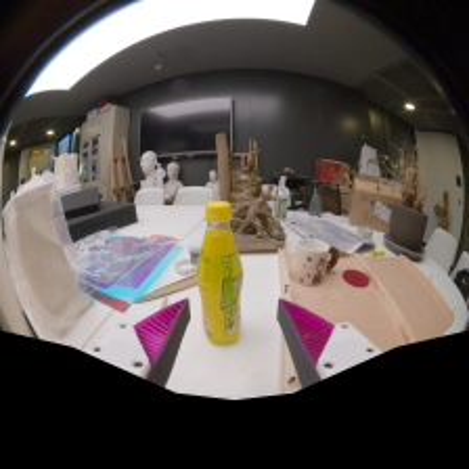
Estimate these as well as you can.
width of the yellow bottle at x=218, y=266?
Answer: 5.5 centimeters
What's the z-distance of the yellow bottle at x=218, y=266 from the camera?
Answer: 21.4 centimeters
